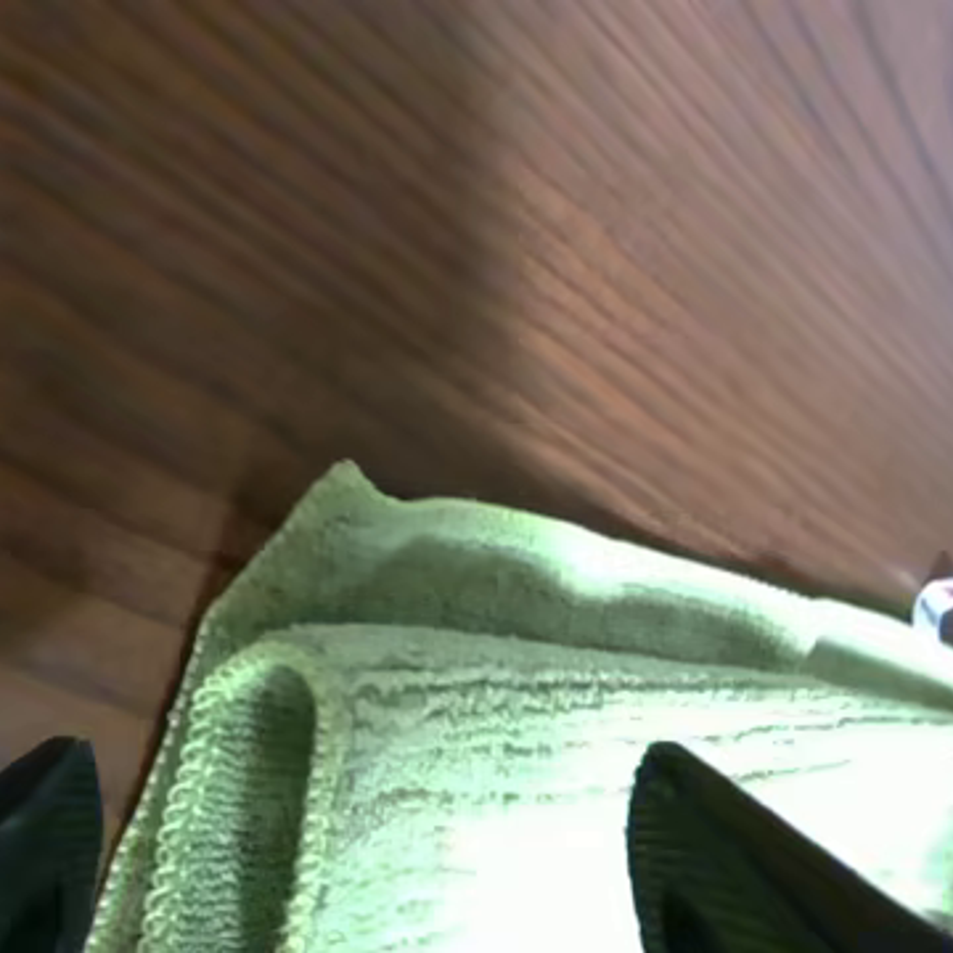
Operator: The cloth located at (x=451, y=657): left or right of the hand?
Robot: right
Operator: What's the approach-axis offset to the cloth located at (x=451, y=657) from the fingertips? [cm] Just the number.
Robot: 2.8
